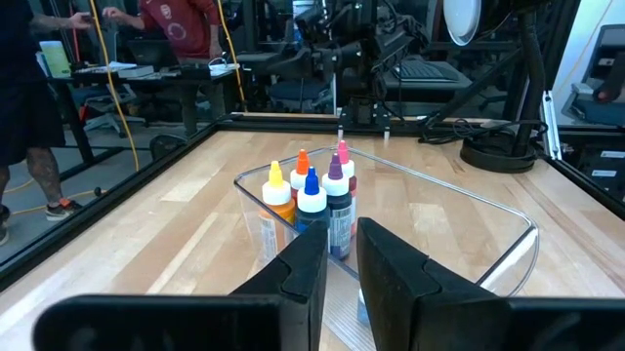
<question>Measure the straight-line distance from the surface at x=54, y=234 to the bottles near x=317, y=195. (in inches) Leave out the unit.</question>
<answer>13.1</answer>
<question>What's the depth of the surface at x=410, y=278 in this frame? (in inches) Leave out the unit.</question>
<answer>2.5</answer>
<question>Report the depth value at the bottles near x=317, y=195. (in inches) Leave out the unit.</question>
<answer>11.4</answer>
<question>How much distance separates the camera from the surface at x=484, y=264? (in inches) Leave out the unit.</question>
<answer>13.7</answer>
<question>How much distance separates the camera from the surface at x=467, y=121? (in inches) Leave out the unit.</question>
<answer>29.4</answer>
